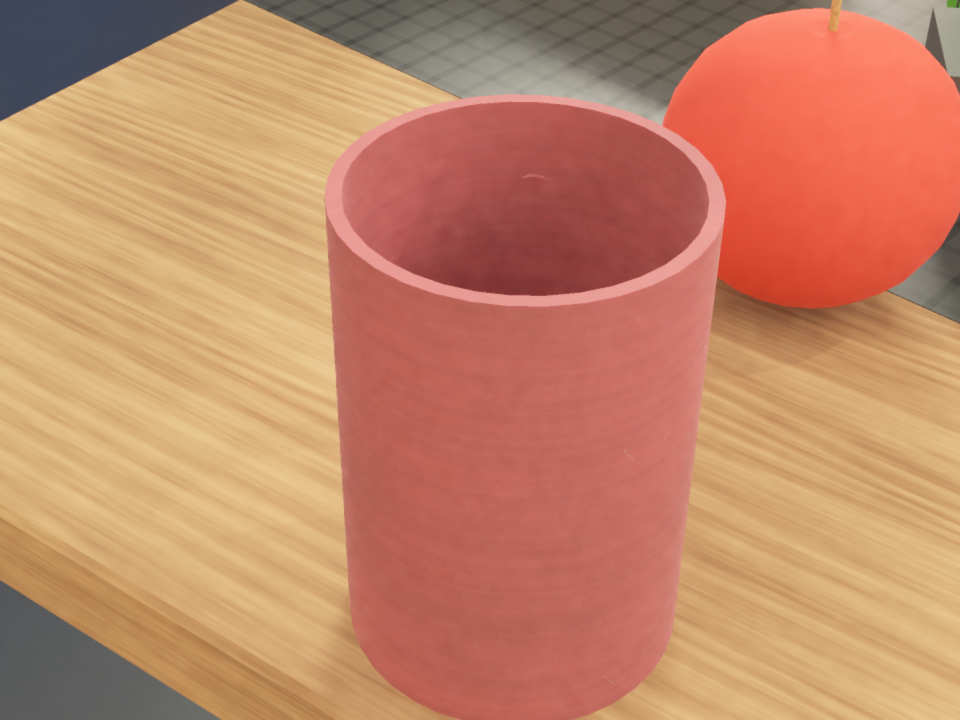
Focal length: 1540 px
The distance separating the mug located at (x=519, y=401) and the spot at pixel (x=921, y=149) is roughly 173 millimeters.
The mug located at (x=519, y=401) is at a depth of 266 millimeters.
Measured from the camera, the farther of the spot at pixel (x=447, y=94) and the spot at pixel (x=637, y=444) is the spot at pixel (x=447, y=94).
